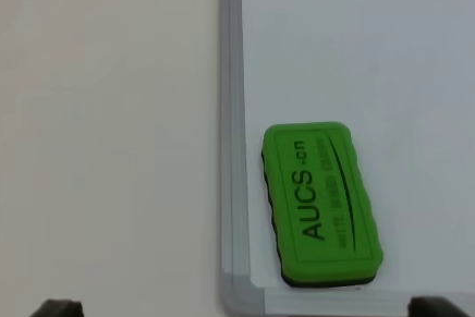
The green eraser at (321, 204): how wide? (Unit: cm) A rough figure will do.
Approximately 6cm
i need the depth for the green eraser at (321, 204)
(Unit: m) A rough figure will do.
Approximately 0.38m
